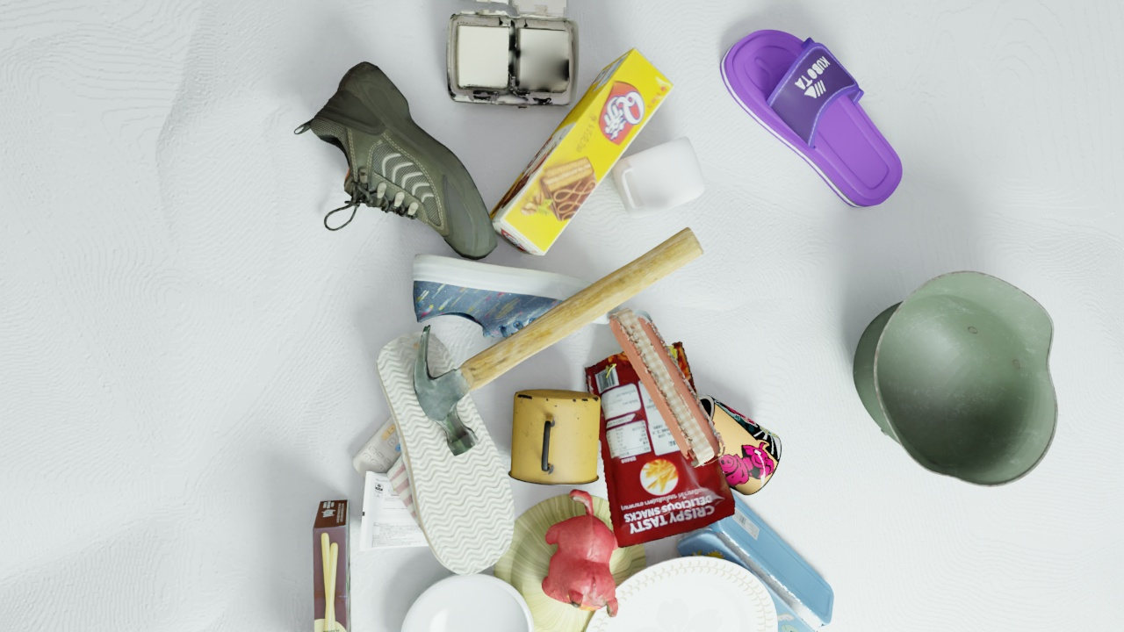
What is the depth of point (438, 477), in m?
0.843
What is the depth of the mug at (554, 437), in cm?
87.8
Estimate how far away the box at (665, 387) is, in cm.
85.1
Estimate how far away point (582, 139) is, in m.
0.843
